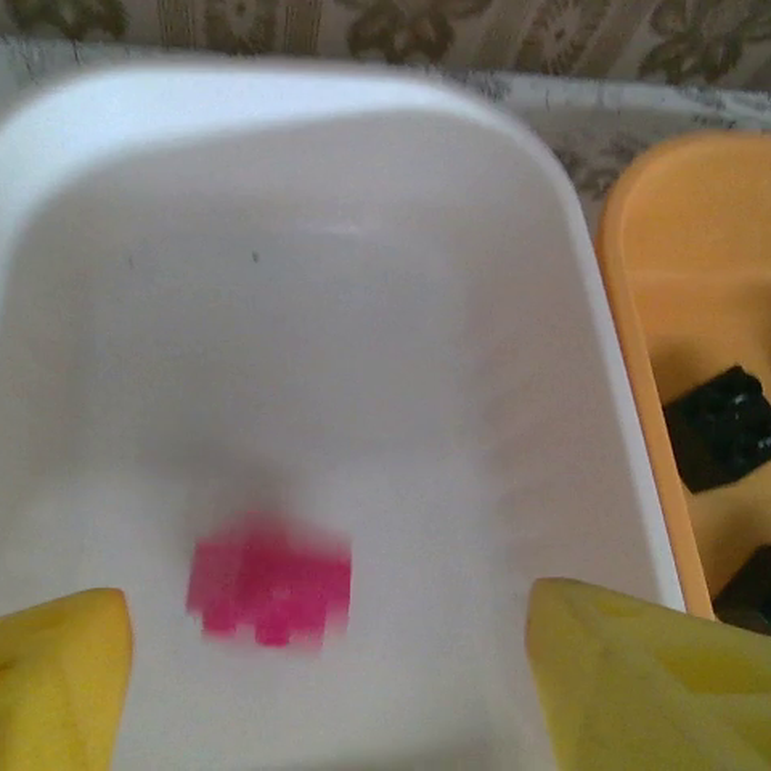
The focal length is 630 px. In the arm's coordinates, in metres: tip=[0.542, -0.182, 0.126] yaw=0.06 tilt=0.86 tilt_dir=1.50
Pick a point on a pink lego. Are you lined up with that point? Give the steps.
Pink lego: at (267, 577)
Where the gripper would land if lowered vertically: (279, 632)
Offset right in the picture: about -0.004 m
Offset up in the picture: about 0.014 m
Picture right, in the arm's axes = (cos(yaw), sin(yaw)) = (cos(0.06), sin(0.06)) = (0.998, 0.060)
Picture up, in the arm's axes = (-sin(yaw), cos(yaw)) = (-0.060, 0.998)
Move = offset right * picture right + offset up * picture up = -0.004 * (0.998, 0.060) + 0.014 * (-0.060, 0.998) = (-0.005, 0.014) m
New position = tip + move = (0.542, -0.182) + (-0.005, 0.014) = (0.537, -0.168) m
Length of the move = sqrt((-0.005)^2 + 0.014^2) = 0.015 m
Lined up (within 0.02 m)? 0.015 < 0.02, so yes
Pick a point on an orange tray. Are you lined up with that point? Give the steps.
Orange tray: at (713, 225)
Where the gripper would land if lowered vertically: (279, 632)
Offset right in the picture: about 0.148 m
Offset up in the picture: about 0.131 m
Picture right, in the arm's axes = (cos(yaw), sin(yaw)) = (cos(0.06), sin(0.06)) = (0.998, 0.060)
Picture up, in the arm's axes = (-sin(yaw), cos(yaw)) = (-0.060, 0.998)
Move = offset right * picture right + offset up * picture up = 0.148 * (0.998, 0.060) + 0.131 * (-0.060, 0.998) = (0.140, 0.140) m
New position = tip + move = (0.542, -0.182) + (0.140, 0.140) = (0.682, -0.042) m
Length of the move = sqrt(0.140^2 + 0.140^2) = 0.198 m
Lined up (within 0.02 m)? 0.198 >= 0.02, so no
